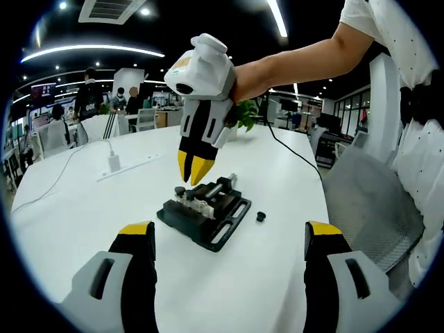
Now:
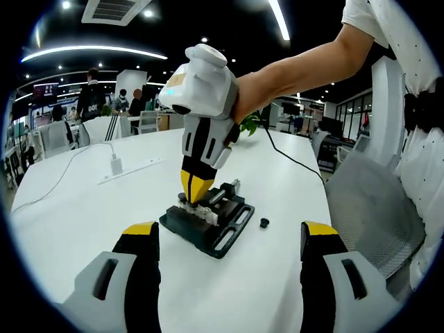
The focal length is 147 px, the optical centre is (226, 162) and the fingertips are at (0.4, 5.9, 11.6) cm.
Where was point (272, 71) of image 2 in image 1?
[270, 61]
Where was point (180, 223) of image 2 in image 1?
[176, 217]
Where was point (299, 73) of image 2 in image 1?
[296, 66]
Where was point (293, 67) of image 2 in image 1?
[290, 60]
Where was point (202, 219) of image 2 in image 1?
[198, 212]
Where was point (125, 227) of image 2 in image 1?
[121, 227]
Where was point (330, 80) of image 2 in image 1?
[327, 75]
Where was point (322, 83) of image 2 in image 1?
[319, 77]
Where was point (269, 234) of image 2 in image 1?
[266, 228]
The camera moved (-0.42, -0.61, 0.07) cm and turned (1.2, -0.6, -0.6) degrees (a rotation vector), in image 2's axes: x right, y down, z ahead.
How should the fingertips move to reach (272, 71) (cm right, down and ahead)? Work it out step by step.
Match in image 1: (270, 61)
Lens distortion: too large to triangulate
Estimated depth ~ 15.9 cm
Right of the camera ~ 6.0 cm
Down from the camera ~ -11.9 cm
From the fingertips = (right, down, depth) - fingertips = (6.0, -11.9, 15.9) - (0.4, 5.9, 11.6) = (5.6, -17.8, 4.3) cm
Would closing now pinch that exact spot? no
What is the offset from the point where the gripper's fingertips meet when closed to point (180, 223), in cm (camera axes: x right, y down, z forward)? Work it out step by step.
Match in image 1: (176, 217)
Lens distortion: small
With the camera's turn undone = (176, 217) rotated by (-1.2, 0.6, 0.6) degrees = (177, 220)
Parallax in x = 177 - 180 = -3 px, too small to triangulate
Estimated depth ~ 20.1 cm
Right of the camera ~ -7.1 cm
Down from the camera ~ 9.4 cm
From the fingertips = (right, down, depth) - fingertips = (-7.1, 9.4, 20.1) - (0.4, 5.9, 11.6) = (-7.5, 3.5, 8.5) cm
Would closing now pinch that exact spot? no
